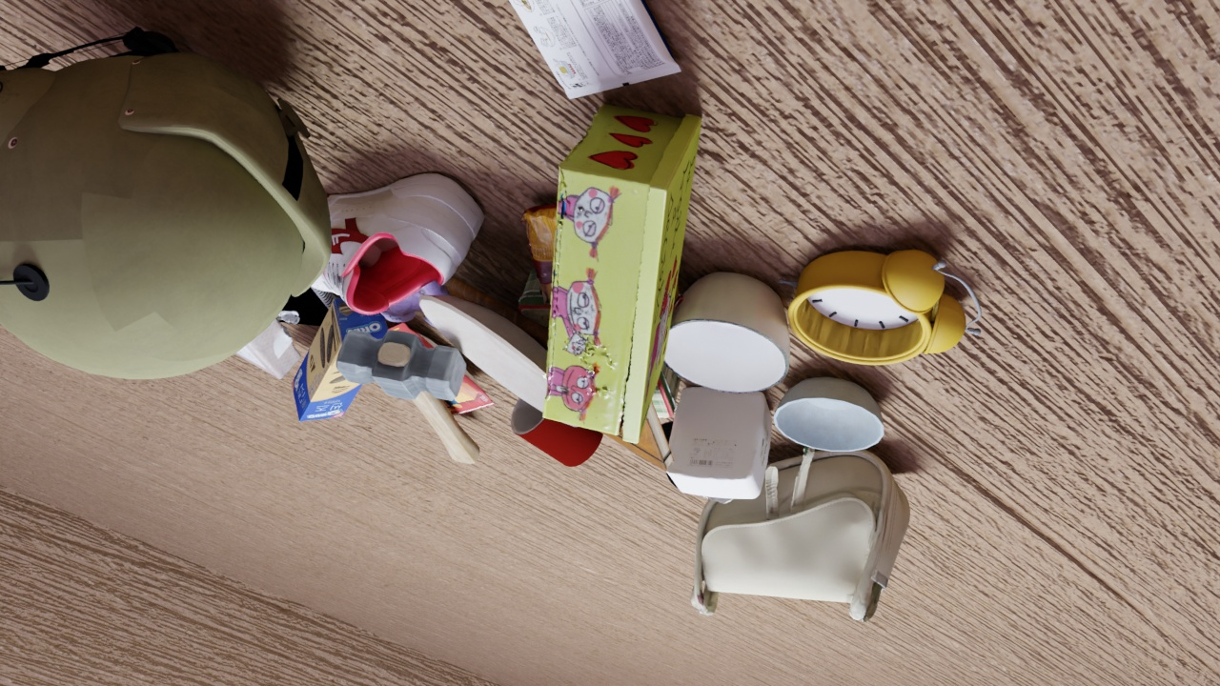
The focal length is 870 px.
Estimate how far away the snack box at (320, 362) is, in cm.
98.9
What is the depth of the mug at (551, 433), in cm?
102.3
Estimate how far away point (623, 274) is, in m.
0.602
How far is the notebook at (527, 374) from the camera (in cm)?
85.7
